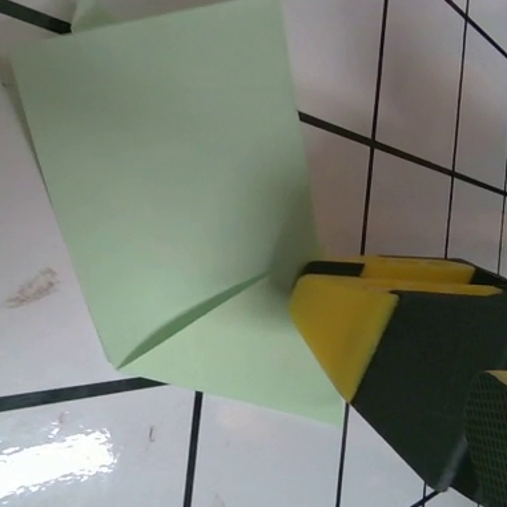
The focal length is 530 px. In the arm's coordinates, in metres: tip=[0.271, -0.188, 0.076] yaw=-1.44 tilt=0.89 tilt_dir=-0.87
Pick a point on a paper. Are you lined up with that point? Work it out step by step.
Paper: pixel (163, 120)
Spot straight below the gripper: (41, 324)
Error right in the image ≈ 0.041 m
Error up in the image ≈ 0.057 m
Image right, in the arm's axes = (cos(yaw), sin(yaw)) = (cos(-1.44), sin(-1.44)) = (0.130, -0.991)
Image up, in the arm's axes = (-sin(yaw), cos(yaw)) = (0.991, 0.130)
Move = error right × image right + error up × image up = 0.041 × (0.130, -0.991) + 0.057 × (0.991, 0.130) = (0.062, -0.033) m
Goal = tip + move = (0.271, -0.188) + (0.062, -0.033) = (0.333, -0.221) m
Distance to move = √(0.062² + (-0.033)²) = 0.070 m
Lined up (within 0.02 m)? 0.070 ≥ 0.02, so no
